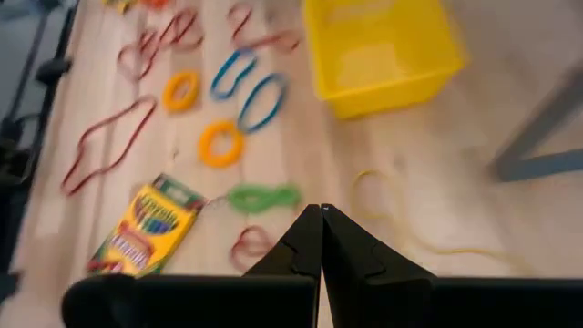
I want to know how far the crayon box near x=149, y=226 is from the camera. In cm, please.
~28.5 centimetres
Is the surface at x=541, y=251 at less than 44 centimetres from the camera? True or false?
true
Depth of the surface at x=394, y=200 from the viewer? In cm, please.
~25.1 centimetres
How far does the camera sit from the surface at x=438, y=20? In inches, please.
~9.6 inches
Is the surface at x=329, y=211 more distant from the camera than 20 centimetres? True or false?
false
